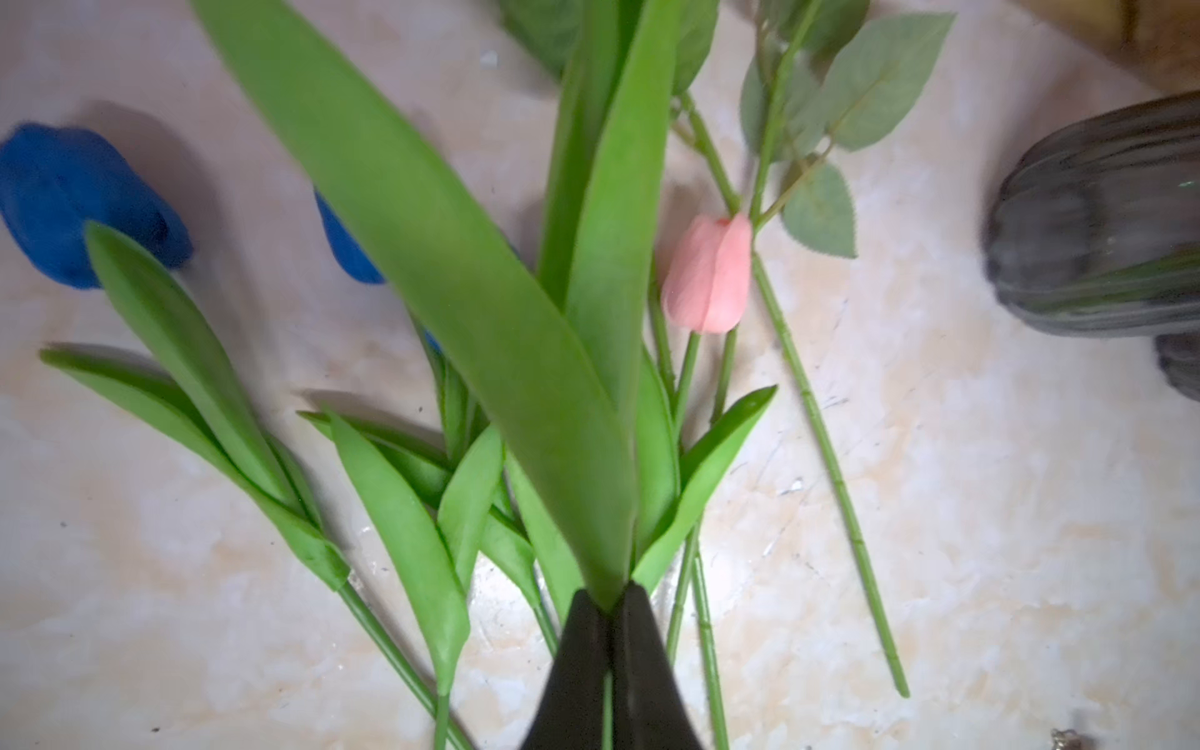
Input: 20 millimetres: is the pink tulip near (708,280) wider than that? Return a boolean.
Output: True
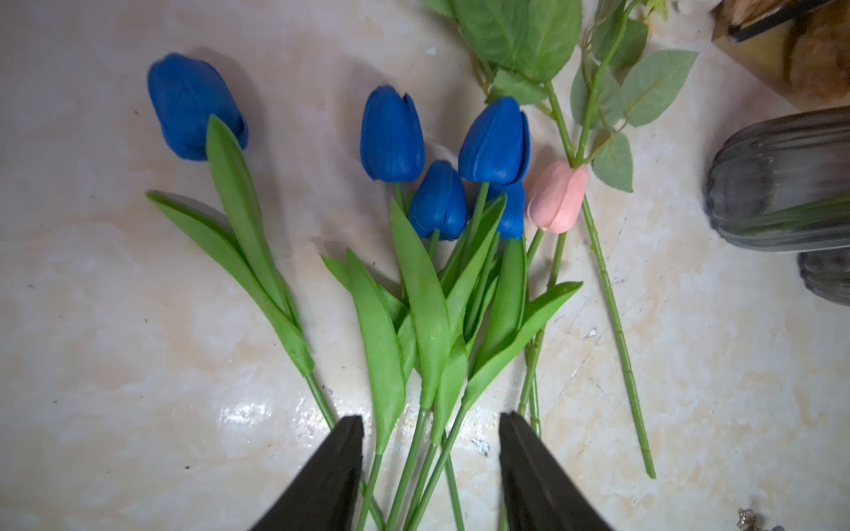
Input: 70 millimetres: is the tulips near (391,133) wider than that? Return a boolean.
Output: False
